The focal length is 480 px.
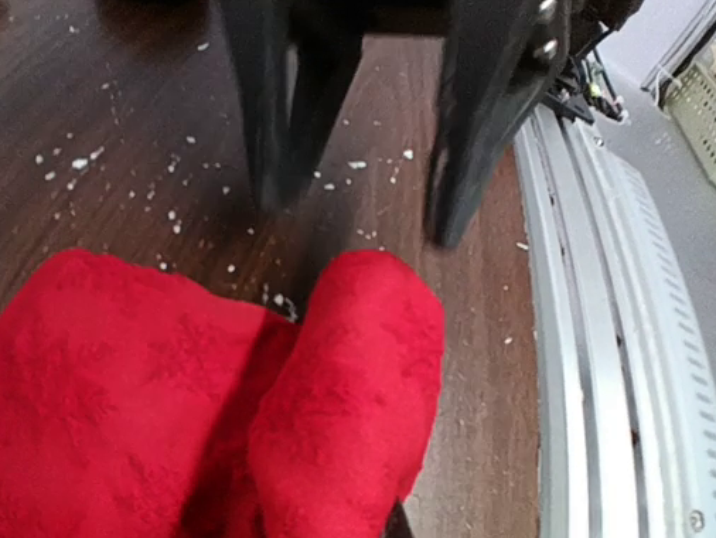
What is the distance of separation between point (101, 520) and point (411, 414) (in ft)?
0.215

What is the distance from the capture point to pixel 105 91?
0.170 metres

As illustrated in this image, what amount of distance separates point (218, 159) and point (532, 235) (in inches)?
5.89

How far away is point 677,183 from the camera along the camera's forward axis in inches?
15.08

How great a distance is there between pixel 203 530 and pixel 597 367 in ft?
0.556

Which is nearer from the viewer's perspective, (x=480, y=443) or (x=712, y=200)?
(x=480, y=443)

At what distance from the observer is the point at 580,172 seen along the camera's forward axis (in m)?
0.295

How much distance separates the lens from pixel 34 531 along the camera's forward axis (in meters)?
0.068

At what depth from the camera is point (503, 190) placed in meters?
0.237

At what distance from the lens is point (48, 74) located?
0.163 m

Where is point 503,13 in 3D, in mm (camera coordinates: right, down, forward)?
(30, -52, 84)

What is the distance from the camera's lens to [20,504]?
0.226 ft

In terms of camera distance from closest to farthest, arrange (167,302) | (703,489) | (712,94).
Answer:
1. (167,302)
2. (703,489)
3. (712,94)

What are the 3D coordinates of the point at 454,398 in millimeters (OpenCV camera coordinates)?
(32, 42, 149)

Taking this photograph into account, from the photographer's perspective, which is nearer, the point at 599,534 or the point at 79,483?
the point at 79,483

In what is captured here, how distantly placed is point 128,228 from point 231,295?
0.132ft

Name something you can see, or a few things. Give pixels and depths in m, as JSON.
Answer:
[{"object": "metal rail", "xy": [620, 385], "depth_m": 0.185}]

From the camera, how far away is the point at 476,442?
0.467ft
